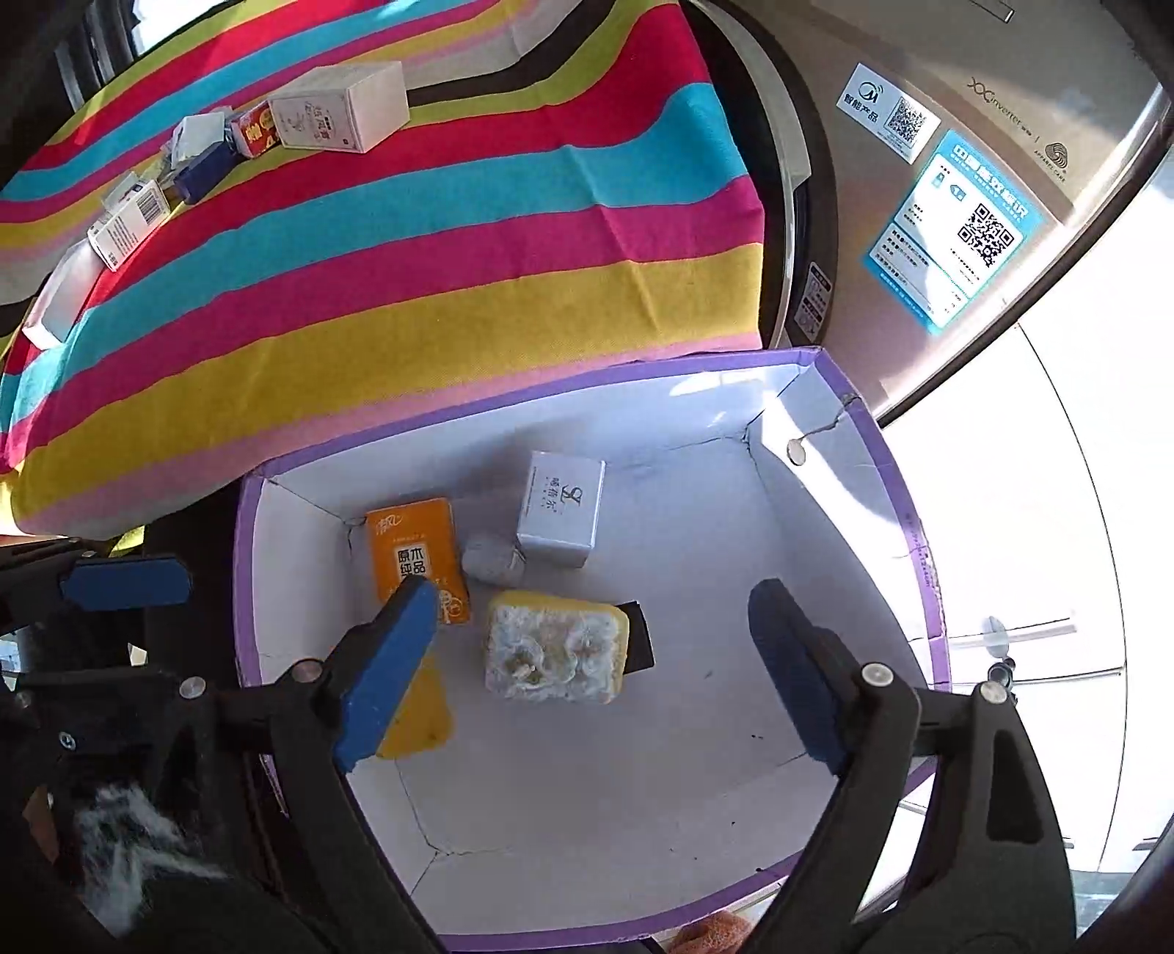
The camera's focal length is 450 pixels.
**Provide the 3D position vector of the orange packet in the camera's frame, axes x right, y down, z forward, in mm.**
(-103, 56, 239)

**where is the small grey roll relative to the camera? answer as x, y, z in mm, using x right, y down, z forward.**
(-55, 54, 227)

